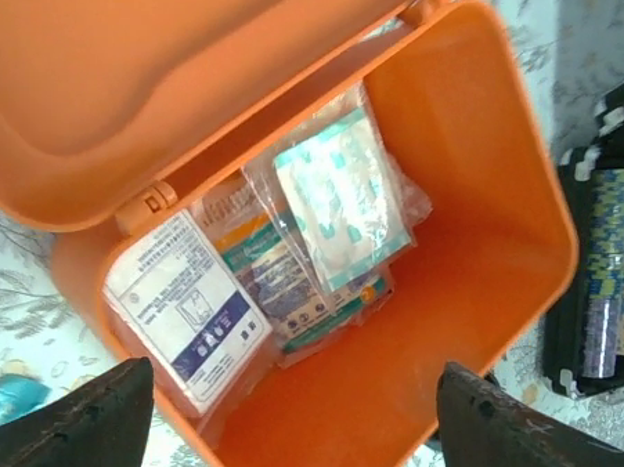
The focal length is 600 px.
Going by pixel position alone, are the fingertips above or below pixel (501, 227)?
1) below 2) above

1

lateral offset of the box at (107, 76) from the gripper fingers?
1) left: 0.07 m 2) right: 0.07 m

1

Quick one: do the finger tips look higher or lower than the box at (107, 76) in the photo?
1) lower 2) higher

1

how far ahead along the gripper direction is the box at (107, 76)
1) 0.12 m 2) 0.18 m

1

